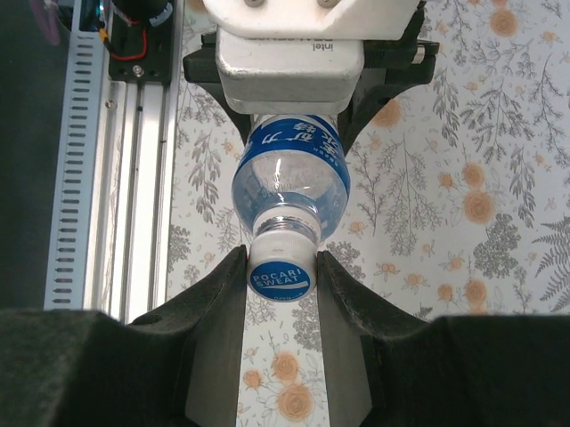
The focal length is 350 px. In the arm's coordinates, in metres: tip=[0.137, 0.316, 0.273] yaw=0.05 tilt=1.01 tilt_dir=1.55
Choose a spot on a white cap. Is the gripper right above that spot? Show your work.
White cap: pixel (282, 264)
Going straight down, the gripper lands at: (282, 257)
Gap right in the picture ≈ -0.001 m
Gap up in the picture ≈ -0.003 m
Picture right, in the arm's axes = (cos(yaw), sin(yaw)) = (cos(0.05), sin(0.05)) = (0.999, 0.050)
Picture up, in the arm's axes = (-sin(yaw), cos(yaw)) = (-0.050, 0.999)
Move = gap right × picture right + gap up × picture up = -0.001 × (0.999, 0.050) + (-0.003) × (-0.050, 0.999) = (-0.001, -0.003) m
Target = tip + move = (0.137, 0.316) + (-0.001, -0.003) = (0.136, 0.313) m
Length of the move = √((-0.001)² + (-0.003)²) = 0.003 m
Lined up (within 0.02 m)? 0.003 < 0.02, so yes
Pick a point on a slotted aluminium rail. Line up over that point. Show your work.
Slotted aluminium rail: pixel (117, 160)
Going straight down, the gripper lands at: (282, 257)
Gap right in the picture ≈ -0.168 m
Gap up in the picture ≈ 0.114 m
Picture right, in the arm's axes = (cos(yaw), sin(yaw)) = (cos(0.05), sin(0.05)) = (0.999, 0.050)
Picture up, in the arm's axes = (-sin(yaw), cos(yaw)) = (-0.050, 0.999)
Move = gap right × picture right + gap up × picture up = -0.168 × (0.999, 0.050) + 0.114 × (-0.050, 0.999) = (-0.174, 0.105) m
Target = tip + move = (0.137, 0.316) + (-0.174, 0.105) = (-0.037, 0.421) m
Length of the move = √((-0.174)² + 0.105²) = 0.203 m
Lined up already (within 0.02 m)? 0.203 ≥ 0.02, so no
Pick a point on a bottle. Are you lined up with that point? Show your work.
Bottle: pixel (289, 174)
Going straight down, the gripper lands at: (282, 257)
Gap right in the picture ≈ 0.005 m
Gap up in the picture ≈ 0.039 m
Picture right, in the arm's axes = (cos(yaw), sin(yaw)) = (cos(0.05), sin(0.05)) = (0.999, 0.050)
Picture up, in the arm's axes = (-sin(yaw), cos(yaw)) = (-0.050, 0.999)
Move = gap right × picture right + gap up × picture up = 0.005 × (0.999, 0.050) + 0.039 × (-0.050, 0.999) = (0.003, 0.039) m
Target = tip + move = (0.137, 0.316) + (0.003, 0.039) = (0.140, 0.355) m
Length of the move = √(0.003² + 0.039²) = 0.039 m
Lined up (within 0.02 m)? 0.039 ≥ 0.02, so no
